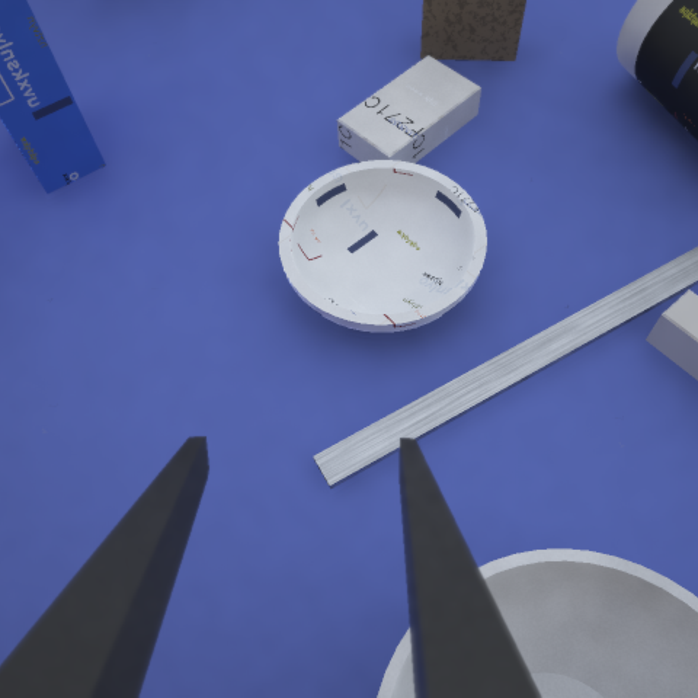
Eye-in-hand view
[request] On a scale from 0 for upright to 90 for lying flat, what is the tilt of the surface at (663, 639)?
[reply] approx. 28°
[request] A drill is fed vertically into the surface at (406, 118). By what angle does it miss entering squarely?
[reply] approx. 0°
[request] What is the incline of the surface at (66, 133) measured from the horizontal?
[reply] approx. 90°
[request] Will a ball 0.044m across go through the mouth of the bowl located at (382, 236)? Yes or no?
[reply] yes
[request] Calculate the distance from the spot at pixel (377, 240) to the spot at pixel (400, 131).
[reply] approx. 0.055m
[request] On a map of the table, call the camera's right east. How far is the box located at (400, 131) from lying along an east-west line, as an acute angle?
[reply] approx. 44°
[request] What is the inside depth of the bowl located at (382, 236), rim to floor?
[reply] approx. 0.021m
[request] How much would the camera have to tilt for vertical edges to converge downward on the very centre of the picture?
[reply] approx. 30°
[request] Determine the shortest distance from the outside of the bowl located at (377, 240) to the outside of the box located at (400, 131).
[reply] approx. 0.007m
